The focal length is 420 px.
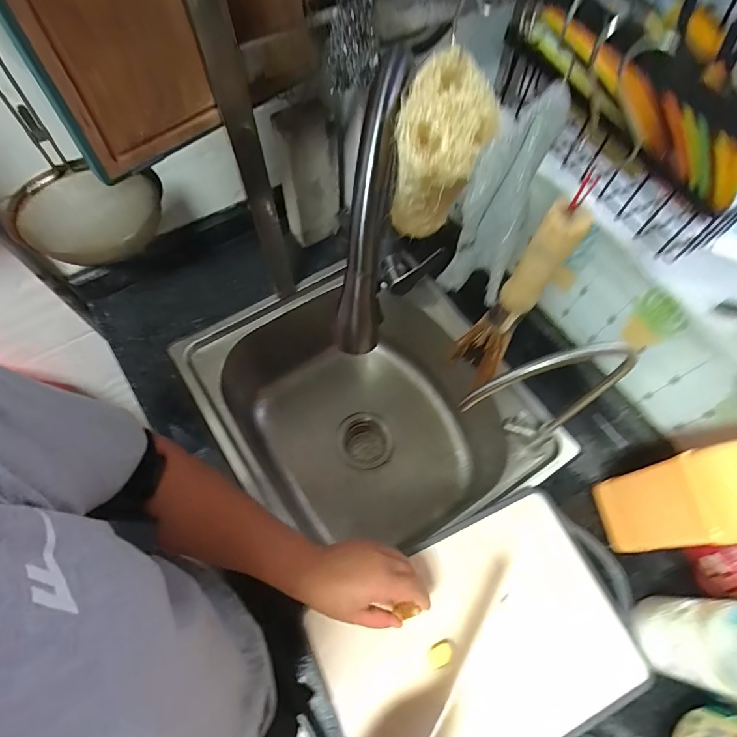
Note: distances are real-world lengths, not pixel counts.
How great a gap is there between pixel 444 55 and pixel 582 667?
0.595 m

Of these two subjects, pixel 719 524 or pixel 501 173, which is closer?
pixel 501 173

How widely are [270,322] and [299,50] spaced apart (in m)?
0.356

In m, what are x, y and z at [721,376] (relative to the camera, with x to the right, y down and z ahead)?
(0.369, 0.009, 0.432)

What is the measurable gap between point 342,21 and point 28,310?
0.568 meters

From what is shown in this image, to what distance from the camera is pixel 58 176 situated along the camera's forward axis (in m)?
0.456

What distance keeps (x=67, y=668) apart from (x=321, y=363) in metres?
0.657

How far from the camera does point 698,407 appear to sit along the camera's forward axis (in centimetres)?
47.1

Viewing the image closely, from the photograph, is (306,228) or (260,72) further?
(306,228)

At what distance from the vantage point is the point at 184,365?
0.594 metres

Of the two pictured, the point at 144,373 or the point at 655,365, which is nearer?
the point at 655,365

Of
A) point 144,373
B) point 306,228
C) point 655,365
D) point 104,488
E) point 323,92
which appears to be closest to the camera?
point 104,488

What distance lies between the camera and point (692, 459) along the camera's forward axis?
39.0cm

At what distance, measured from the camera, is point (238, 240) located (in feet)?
2.325

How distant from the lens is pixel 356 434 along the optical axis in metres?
0.835

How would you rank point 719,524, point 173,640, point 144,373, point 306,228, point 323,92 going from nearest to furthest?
point 173,640 → point 719,524 → point 323,92 → point 144,373 → point 306,228

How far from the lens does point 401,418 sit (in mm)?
808

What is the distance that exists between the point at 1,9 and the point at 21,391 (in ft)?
0.748

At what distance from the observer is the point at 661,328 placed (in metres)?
0.464

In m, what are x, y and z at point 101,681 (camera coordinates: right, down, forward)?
(-0.116, 0.136, 0.174)

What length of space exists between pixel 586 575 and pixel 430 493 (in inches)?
11.42

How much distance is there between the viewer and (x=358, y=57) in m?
0.376

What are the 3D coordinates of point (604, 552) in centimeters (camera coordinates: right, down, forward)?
(28.9, 22.7, 49.5)
